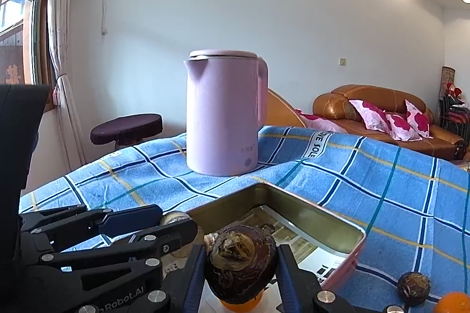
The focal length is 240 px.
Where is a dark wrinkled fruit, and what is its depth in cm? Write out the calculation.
Position in the image: (241, 260)
Edges: (206, 257), (274, 272)
Apparent size = sqrt((274 - 206)**2 + (272 - 257)**2) = 70 px
Actual size ~ 3.3 cm
Distance = focal length * actual size / apparent size = 240 * 3.3 / 70 = 11.3 cm
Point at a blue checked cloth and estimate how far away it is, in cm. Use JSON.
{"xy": [439, 226], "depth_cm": 25.2}
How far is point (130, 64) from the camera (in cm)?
180.5
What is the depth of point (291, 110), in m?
1.14
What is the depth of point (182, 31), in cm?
178.9
